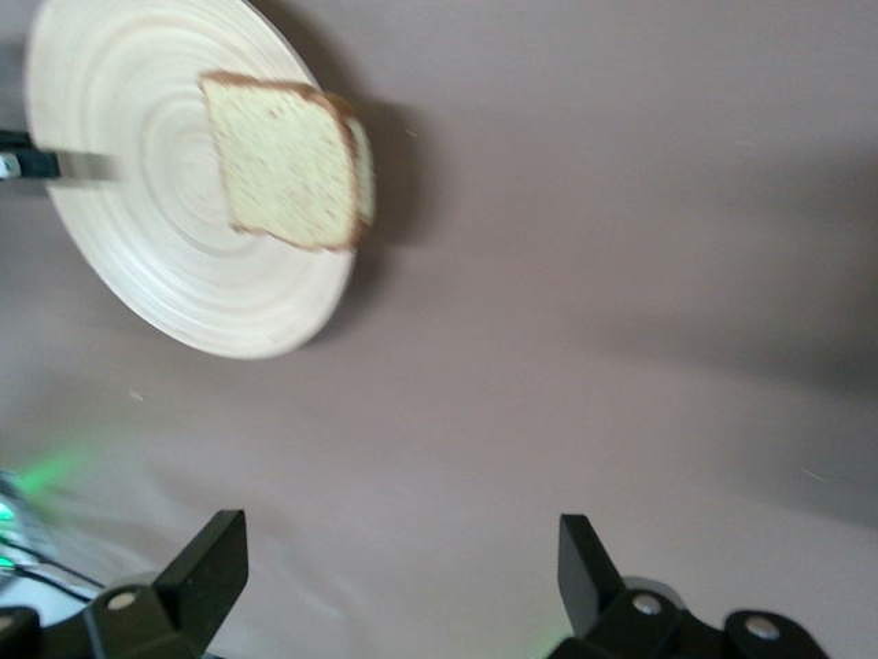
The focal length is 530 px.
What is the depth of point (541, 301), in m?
0.392
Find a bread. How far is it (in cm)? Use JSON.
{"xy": [294, 151], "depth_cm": 36.1}
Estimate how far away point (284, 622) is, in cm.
72.4
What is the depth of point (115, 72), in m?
0.404
